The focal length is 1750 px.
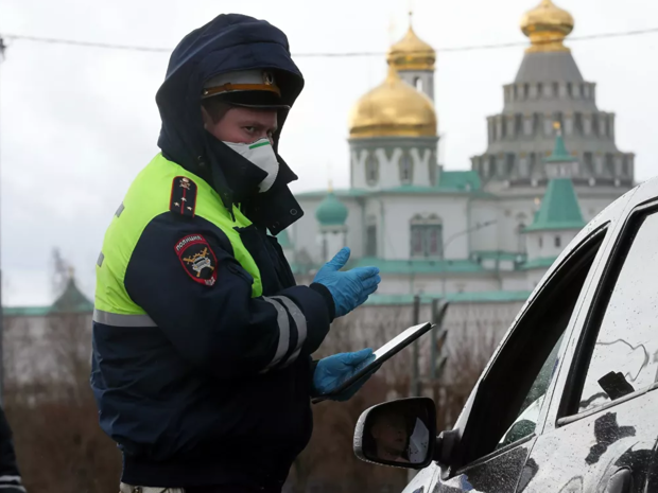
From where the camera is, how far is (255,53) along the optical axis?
344 centimetres

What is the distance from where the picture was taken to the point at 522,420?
298 centimetres

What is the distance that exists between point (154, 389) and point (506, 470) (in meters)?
0.75

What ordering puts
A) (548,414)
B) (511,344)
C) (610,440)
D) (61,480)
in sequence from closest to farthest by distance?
(610,440) < (548,414) < (511,344) < (61,480)

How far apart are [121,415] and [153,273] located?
29 centimetres

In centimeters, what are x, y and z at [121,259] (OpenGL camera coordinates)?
(-39, -2, -326)

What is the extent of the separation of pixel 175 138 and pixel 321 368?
0.57 metres

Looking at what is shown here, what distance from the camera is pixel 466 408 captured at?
3259 mm

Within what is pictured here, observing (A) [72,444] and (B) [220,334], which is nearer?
(B) [220,334]

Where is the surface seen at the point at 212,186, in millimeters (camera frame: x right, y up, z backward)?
(-226, 118, -3411)

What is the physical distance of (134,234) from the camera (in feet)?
10.7

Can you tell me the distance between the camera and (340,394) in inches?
141

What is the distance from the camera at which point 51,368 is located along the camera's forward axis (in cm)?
5410

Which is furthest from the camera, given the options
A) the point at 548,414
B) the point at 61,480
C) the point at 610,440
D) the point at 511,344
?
the point at 61,480

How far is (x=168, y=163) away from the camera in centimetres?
343

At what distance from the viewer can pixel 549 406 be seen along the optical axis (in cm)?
273

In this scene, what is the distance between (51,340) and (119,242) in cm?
5429

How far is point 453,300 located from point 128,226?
245 ft

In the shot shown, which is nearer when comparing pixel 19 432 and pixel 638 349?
pixel 638 349

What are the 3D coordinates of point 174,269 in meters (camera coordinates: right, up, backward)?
(-0.28, -0.04, -3.15)

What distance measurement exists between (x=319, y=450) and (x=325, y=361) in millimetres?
31796

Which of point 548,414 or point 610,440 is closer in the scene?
point 610,440

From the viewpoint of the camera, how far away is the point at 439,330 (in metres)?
36.6
